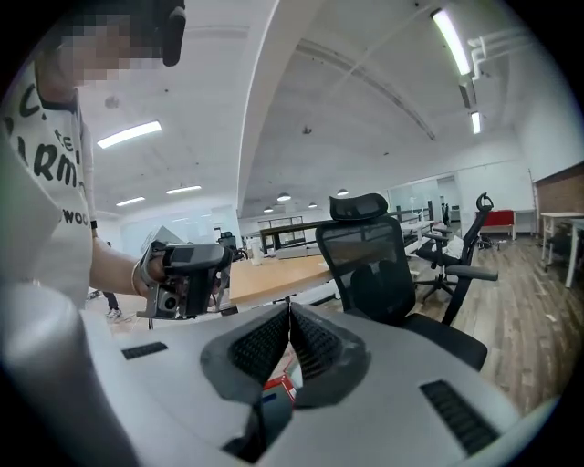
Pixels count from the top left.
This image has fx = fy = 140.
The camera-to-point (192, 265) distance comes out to 5.9 inches.
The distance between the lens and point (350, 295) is 22.2 inches.
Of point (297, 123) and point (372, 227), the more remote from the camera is point (297, 123).
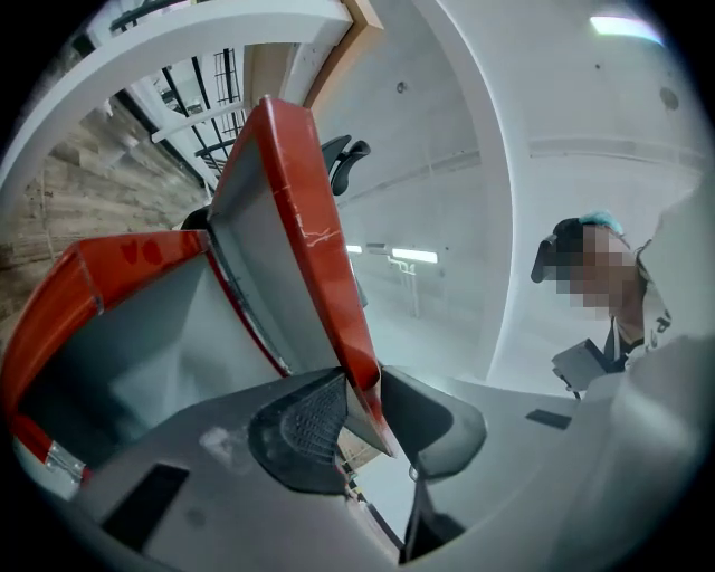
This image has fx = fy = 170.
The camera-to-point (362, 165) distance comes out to 161.4 inches.
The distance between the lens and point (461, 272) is 113.8 inches.
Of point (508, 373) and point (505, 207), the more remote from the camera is point (508, 373).
